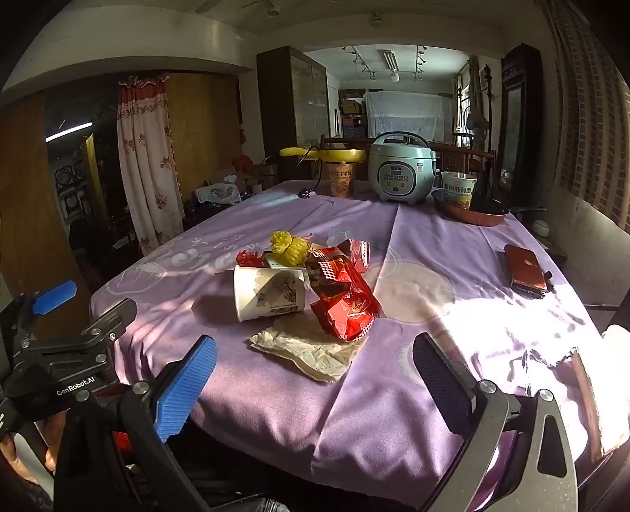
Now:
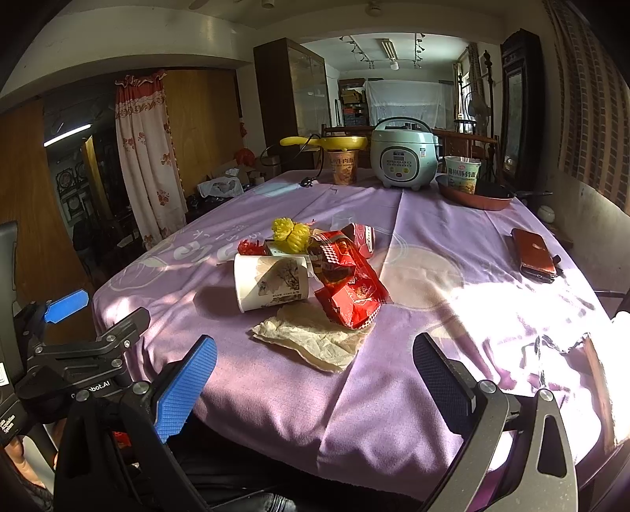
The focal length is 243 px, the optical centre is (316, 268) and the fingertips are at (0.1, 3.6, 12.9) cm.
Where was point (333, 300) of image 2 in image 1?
[328, 313]
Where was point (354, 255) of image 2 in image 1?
[350, 270]
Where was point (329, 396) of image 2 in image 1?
[323, 405]
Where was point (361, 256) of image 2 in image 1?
[356, 272]
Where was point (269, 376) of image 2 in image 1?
[266, 385]
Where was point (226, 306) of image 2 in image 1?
[224, 315]
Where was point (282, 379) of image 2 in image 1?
[278, 388]
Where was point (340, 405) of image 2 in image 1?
[334, 413]
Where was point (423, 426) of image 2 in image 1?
[412, 434]
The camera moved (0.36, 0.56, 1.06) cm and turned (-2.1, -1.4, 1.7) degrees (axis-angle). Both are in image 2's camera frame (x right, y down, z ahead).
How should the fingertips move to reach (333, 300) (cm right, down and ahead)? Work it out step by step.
Match in image 1: (328, 313)
Lens distortion: small
With the camera's turn undone = (328, 313) rotated by (2.1, 1.4, -1.7) degrees = (335, 303)
Shift in y = 303 - 300 = 3 px, too small to triangulate
Depth ~ 22.7 cm
Right of the camera = (x - centre x) * depth / focal length = (333 - 316) * 22.7 / 243 = 1.6 cm
Down from the camera = (y - centre y) * depth / focal length = (300 - 268) * 22.7 / 243 = 3.0 cm
Offset = (right, down, depth) - fingertips = (1.6, 3.0, 22.7) - (0.1, 3.6, 12.9) = (1.5, -0.6, 9.8) cm
Would the fingertips close on that exact spot? no
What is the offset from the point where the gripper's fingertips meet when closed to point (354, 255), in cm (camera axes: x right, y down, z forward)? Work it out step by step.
Match in image 1: (350, 270)
Lens distortion: small
With the camera's turn undone = (350, 270) rotated by (2.1, 1.4, -1.7) degrees = (356, 260)
Shift in y = 260 - 255 = 5 px, too small to triangulate
Depth ~ 22.4 cm
Right of the camera = (x - centre x) * depth / focal length = (354 - 316) * 22.4 / 243 = 3.5 cm
Down from the camera = (y - centre y) * depth / focal length = (255 - 268) * 22.4 / 243 = -1.2 cm
Offset = (right, down, depth) - fingertips = (3.5, -1.2, 22.4) - (0.1, 3.6, 12.9) = (3.4, -4.8, 9.5) cm
Would the fingertips close on that exact spot? no
